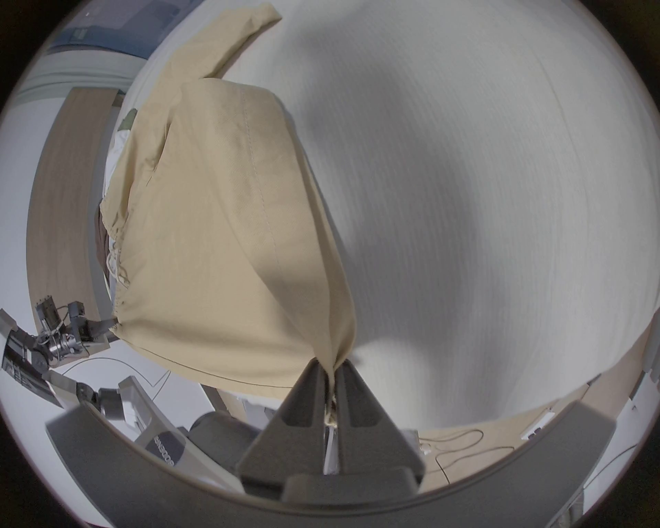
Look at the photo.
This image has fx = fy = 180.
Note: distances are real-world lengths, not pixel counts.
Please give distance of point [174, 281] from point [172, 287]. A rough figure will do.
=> about 10 mm
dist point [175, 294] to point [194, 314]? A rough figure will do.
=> about 38 mm
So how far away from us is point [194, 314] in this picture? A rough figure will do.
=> about 137 mm
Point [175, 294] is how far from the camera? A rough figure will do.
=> about 147 mm
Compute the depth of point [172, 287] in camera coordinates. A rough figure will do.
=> about 147 mm
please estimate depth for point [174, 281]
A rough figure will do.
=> about 144 mm
